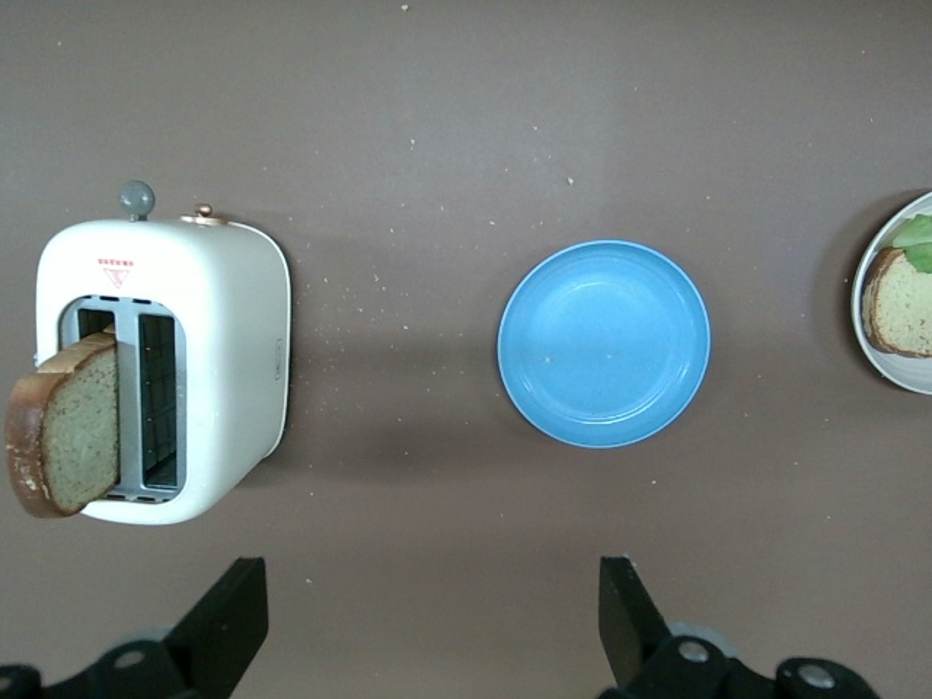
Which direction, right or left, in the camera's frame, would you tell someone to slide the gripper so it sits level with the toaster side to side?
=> left
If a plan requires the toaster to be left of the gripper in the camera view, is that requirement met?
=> yes
